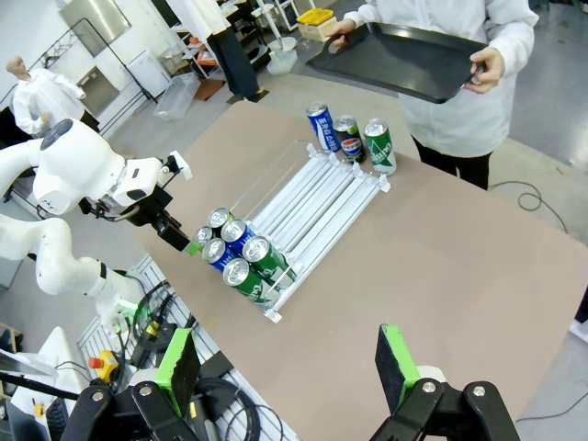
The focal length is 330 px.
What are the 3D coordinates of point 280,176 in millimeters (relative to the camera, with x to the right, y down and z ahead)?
(-23, -152, 930)

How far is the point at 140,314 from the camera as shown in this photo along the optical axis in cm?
86.4

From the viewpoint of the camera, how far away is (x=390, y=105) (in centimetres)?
207.9

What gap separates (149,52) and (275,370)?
13.074ft

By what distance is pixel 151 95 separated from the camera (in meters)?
3.701

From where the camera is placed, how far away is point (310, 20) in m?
2.638

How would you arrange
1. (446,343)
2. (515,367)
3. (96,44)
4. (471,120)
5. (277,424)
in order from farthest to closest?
(96,44) > (471,120) > (277,424) > (446,343) > (515,367)

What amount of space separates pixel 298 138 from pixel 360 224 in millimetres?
399

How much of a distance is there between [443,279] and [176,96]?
138.02 inches

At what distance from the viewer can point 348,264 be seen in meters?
0.679

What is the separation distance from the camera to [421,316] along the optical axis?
1.793 feet

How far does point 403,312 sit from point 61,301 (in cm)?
281.9

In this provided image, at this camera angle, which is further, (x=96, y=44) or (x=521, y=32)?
(x=96, y=44)

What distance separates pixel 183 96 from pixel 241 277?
3.210 metres

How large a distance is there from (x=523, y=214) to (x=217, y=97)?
2983 millimetres

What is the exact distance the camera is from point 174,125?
10.297 ft

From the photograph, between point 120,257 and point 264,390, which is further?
point 120,257

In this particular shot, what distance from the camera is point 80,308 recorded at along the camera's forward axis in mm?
2140

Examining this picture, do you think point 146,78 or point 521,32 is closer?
point 521,32

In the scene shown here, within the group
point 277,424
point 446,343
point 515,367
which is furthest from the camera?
point 277,424

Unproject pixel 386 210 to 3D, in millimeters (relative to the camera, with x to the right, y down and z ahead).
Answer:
(206, -43, 691)

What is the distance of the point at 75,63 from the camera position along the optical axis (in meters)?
3.086

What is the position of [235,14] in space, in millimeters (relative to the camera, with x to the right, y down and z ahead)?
(-499, -2027, 2658)
